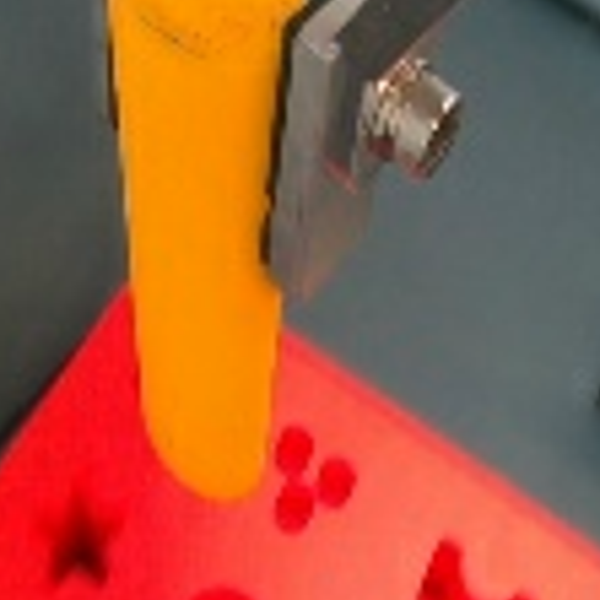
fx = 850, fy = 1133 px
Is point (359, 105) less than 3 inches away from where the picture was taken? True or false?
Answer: False
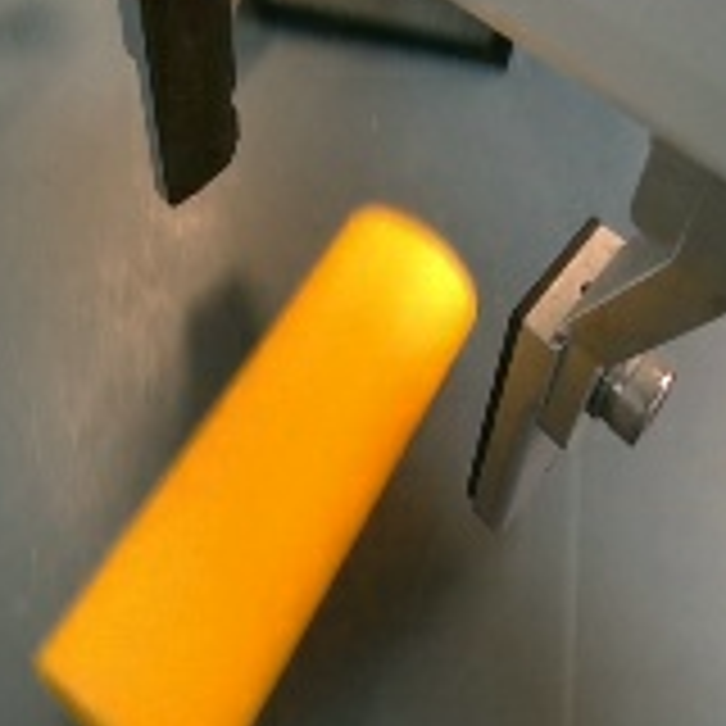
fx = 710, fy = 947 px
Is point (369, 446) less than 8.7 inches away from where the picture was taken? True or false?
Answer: True
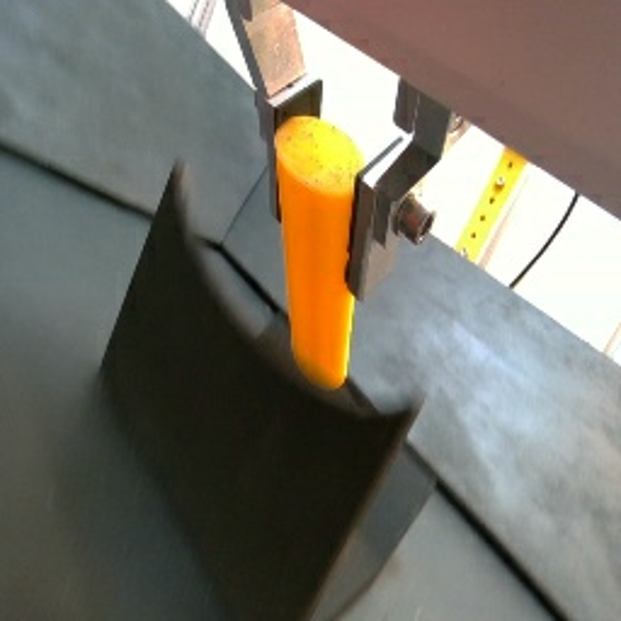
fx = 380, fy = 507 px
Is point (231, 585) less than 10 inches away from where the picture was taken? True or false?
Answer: True
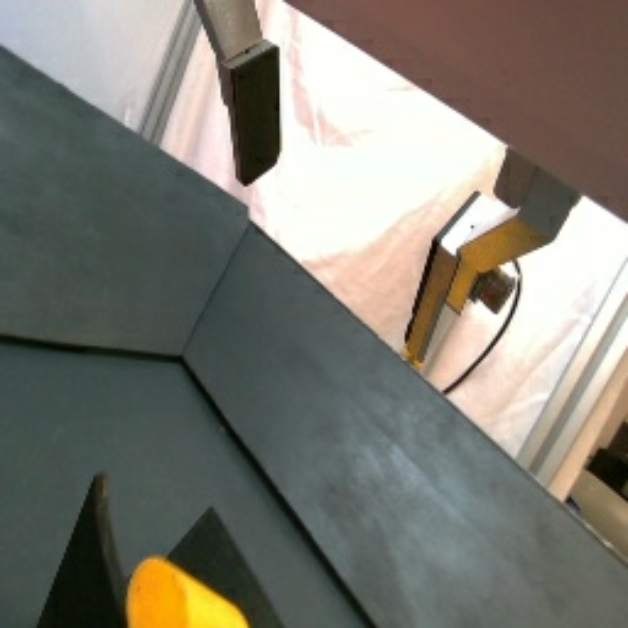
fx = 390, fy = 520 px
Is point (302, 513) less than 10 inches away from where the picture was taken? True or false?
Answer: False
